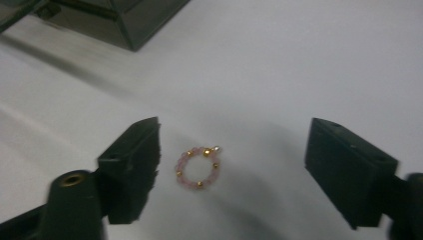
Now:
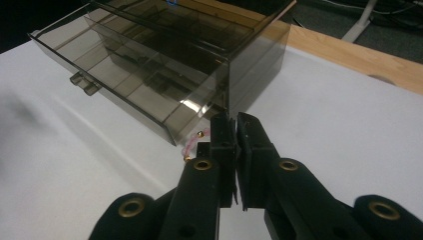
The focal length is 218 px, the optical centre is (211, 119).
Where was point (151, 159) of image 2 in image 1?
[27, 97]
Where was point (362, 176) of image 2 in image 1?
[302, 77]
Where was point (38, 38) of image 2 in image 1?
out of view
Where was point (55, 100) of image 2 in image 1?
out of view
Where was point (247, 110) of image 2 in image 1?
[163, 28]
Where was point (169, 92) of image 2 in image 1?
[60, 19]
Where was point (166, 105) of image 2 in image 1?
[58, 36]
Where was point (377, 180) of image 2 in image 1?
[320, 78]
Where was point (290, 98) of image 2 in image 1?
[217, 9]
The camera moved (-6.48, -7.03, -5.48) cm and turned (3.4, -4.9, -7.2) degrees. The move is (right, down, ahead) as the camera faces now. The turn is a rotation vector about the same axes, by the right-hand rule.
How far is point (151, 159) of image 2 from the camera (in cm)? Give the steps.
Same point in image 1: (27, 97)
Lens distortion: small
Without the rotation = (27, 97) rotated by (-3.4, 4.9, 7.2) degrees = (61, 91)
Shift in x = 61 - 151 = -90 px
Pixels from centre = 61 - 211 = -150 px
Depth = (focal length · move right - pixels from centre · move ahead) / shift = (218 · (-6.48) - (-150) · (-5.48)) / (-90) = (-1412.64 - 822) / (-90) = -2234.64 / (-90) = 24.8 cm
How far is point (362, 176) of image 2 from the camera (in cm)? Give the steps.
Same point in image 1: (302, 77)
Lens distortion: small
Without the rotation = (302, 77) rotated by (-3.4, 4.9, 7.2) degrees = (328, 102)
Shift in y = 102 - 176 = -74 px
Pixels from centre = 102 - 119 = -17 px
Depth = (focal length · move down - pixels from centre · move ahead) / shift = (218 · (-7.03) - (-17) · (-5.48)) / (-74) = (-1532.54 - 93.16) / (-74) = -1625.7 / (-74) = 22.0 cm
